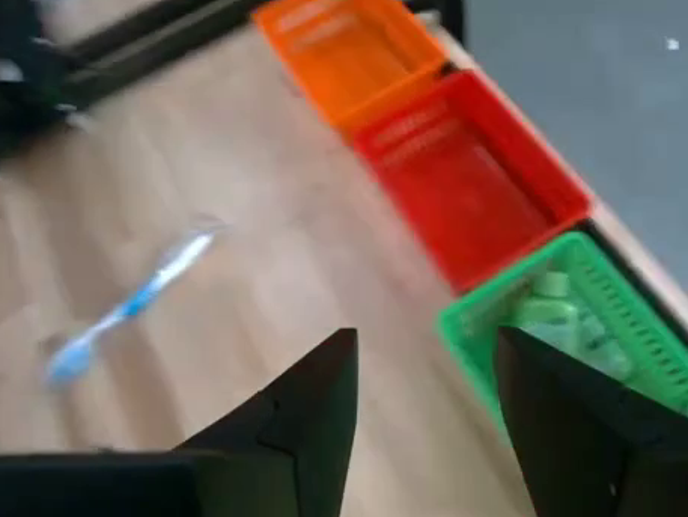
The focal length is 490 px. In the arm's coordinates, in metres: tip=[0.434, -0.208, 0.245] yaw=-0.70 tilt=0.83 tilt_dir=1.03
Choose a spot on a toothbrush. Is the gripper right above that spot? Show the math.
Toothbrush: pixel (71, 360)
Spot straight below the gripper: (461, 446)
Error right in the picture: about -0.304 m
Error up in the picture: about 0.064 m
Picture right, in the arm's axes = (cos(yaw), sin(yaw)) = (cos(-0.70), sin(-0.70)) = (0.765, -0.644)
Picture up, in the arm's axes = (-sin(yaw), cos(yaw)) = (0.644, 0.765)
Move = error right * picture right + error up * picture up = -0.304 * (0.765, -0.644) + 0.064 * (0.644, 0.765) = (-0.191, 0.245) m
Target = tip + move = (0.434, -0.208) + (-0.191, 0.245) = (0.243, 0.037) m
Distance to move = sqrt((-0.191)^2 + 0.245^2) = 0.311 m
Lined up (within 0.02 m)? 0.311 >= 0.02, so no
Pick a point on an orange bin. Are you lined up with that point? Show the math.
Orange bin: pixel (359, 52)
Spot straight below the gripper: (461, 446)
Error right in the picture: about -0.075 m
Error up in the picture: about 0.354 m
Picture right, in the arm's axes = (cos(yaw), sin(yaw)) = (cos(-0.70), sin(-0.70)) = (0.765, -0.644)
Picture up, in the arm's axes = (-sin(yaw), cos(yaw)) = (0.644, 0.765)
Move = error right * picture right + error up * picture up = -0.075 * (0.765, -0.644) + 0.354 * (0.644, 0.765) = (0.171, 0.319) m
Target = tip + move = (0.434, -0.208) + (0.171, 0.319) = (0.605, 0.111) m
Distance to move = sqrt(0.171^2 + 0.319^2) = 0.362 m
Lined up (within 0.02 m)? 0.362 >= 0.02, so no
